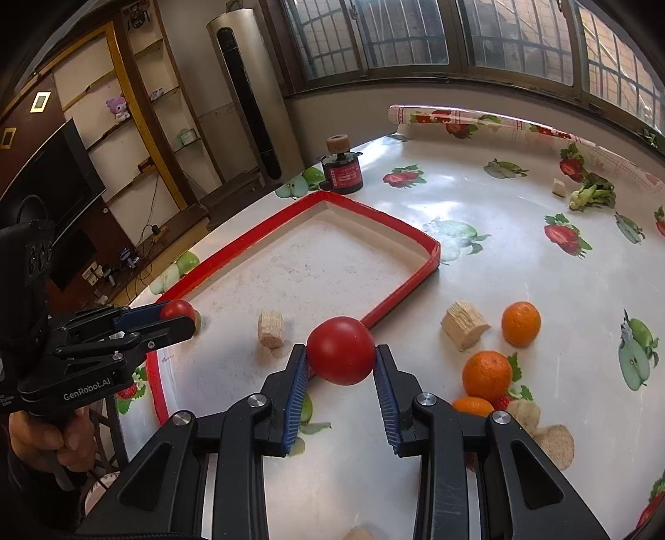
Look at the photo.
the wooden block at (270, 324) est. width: 0.9 in.
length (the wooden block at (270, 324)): 1.3 in.
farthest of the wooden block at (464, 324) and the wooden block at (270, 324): The wooden block at (270, 324).
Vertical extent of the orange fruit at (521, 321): 1.1 in.
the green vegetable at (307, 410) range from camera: 7.0 in.
